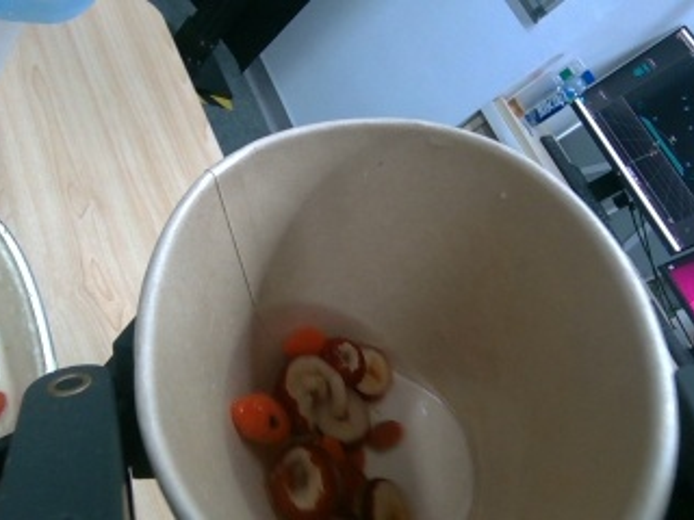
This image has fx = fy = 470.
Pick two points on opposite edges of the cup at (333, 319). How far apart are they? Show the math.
Actual size ≈ 7.5 cm
Edge pixels: (137, 319), (653, 319)
Size in pixels = 653 - 137 = 516 px
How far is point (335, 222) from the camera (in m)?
0.110
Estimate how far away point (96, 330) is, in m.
0.338
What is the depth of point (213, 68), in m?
1.695
